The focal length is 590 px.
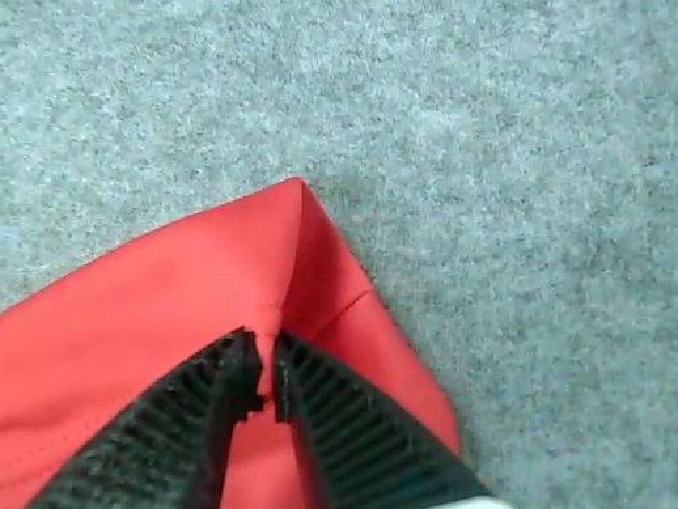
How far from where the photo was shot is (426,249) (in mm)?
158

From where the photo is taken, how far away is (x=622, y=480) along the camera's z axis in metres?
0.149

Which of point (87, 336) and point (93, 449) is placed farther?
point (87, 336)

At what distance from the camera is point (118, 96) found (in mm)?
172

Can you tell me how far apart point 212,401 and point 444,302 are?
0.236 ft

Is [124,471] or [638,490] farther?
[638,490]

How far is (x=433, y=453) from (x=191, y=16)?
0.142m

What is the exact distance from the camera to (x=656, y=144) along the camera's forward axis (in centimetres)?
16.3

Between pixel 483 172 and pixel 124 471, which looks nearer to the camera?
pixel 124 471

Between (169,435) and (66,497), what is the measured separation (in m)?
0.018

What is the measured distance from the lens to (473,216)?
16.0 centimetres

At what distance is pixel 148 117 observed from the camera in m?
0.170

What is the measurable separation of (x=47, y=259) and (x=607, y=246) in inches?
5.97

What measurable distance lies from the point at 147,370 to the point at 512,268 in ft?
0.312

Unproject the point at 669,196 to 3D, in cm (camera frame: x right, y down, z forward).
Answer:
(8.6, -1.5, 16.1)

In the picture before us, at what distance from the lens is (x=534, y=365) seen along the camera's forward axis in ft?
0.502

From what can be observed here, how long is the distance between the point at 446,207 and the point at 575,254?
0.115 ft

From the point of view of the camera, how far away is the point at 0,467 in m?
0.140

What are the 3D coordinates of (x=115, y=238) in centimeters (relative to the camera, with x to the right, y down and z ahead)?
(-6.2, -0.4, 16.4)

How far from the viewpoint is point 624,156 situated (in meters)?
0.163

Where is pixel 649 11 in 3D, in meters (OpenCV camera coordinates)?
(0.085, -0.067, 0.169)
